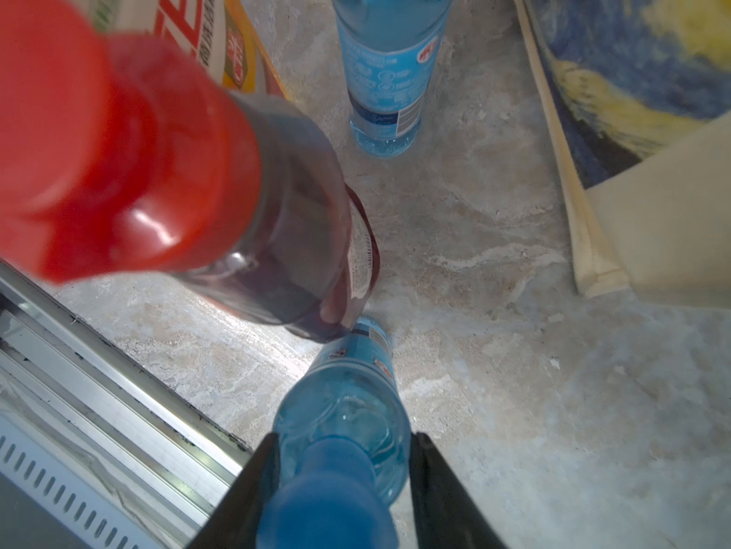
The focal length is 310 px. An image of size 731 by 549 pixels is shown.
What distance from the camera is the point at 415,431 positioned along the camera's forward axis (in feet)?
0.760

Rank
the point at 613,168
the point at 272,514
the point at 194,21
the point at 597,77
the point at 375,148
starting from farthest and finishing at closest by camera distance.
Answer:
the point at 375,148, the point at 613,168, the point at 597,77, the point at 194,21, the point at 272,514

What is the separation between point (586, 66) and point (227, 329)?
0.252m

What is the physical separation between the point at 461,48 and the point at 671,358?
0.826ft

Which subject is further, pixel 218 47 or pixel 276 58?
pixel 276 58

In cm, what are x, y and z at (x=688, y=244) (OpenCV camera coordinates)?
(13.2, -1.1, 13.3)

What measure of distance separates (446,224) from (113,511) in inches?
13.52

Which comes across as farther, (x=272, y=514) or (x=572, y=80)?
(x=572, y=80)

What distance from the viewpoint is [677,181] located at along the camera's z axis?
118mm

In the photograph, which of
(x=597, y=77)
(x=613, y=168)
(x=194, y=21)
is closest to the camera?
(x=194, y=21)

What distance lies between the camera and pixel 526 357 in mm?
228

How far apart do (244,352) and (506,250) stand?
21.0 cm

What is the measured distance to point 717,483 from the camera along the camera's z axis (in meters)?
0.224

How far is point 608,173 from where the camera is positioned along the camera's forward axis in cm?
14.3

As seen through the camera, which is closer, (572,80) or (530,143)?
(572,80)

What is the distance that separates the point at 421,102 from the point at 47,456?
1.268 feet

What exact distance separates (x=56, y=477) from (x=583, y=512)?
16.34 inches

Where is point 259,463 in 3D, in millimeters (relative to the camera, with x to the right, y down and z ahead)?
(-28, 46, 80)

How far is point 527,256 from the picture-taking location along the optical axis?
0.744ft

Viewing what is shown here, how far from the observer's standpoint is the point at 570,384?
0.227m

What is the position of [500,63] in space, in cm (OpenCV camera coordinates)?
(9.6, -14.2, 22.6)

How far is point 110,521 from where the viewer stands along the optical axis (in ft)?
0.800

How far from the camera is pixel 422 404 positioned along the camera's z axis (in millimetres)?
231
